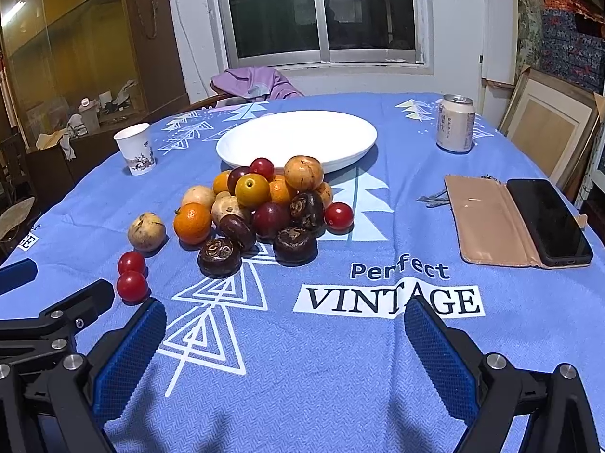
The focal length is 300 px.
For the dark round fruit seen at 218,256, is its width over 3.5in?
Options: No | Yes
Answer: No
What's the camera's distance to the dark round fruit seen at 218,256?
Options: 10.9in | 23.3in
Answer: 10.9in
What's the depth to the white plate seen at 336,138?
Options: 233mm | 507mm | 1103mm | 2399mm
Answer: 507mm
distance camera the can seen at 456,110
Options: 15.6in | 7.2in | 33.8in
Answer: 15.6in
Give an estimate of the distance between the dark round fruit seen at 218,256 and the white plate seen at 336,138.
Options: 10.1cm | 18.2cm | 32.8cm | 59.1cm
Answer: 32.8cm
